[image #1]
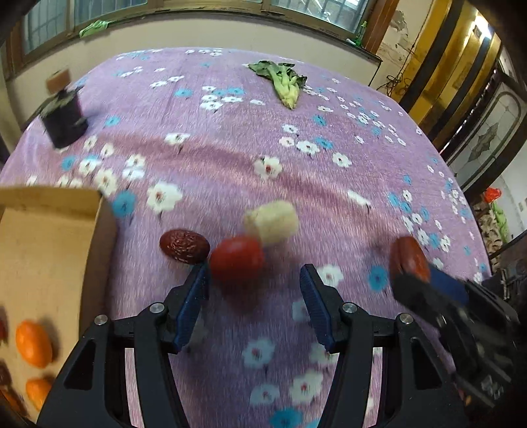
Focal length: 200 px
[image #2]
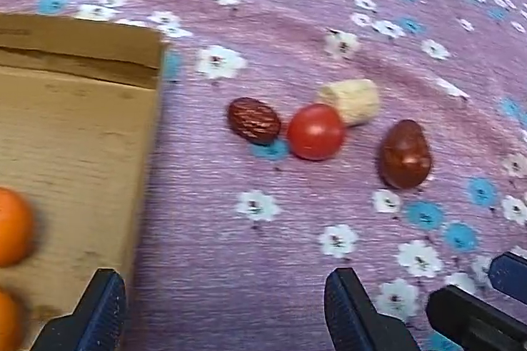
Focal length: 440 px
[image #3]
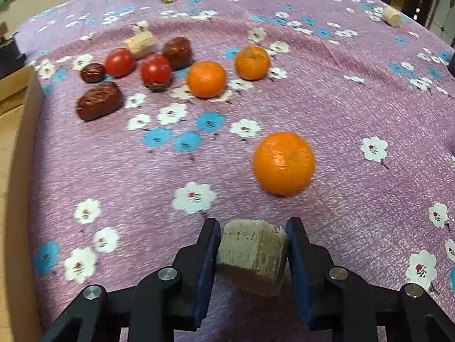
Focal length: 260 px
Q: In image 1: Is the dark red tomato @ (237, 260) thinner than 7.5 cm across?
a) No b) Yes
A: b
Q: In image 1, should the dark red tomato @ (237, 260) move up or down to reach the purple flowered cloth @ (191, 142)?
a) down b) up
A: b
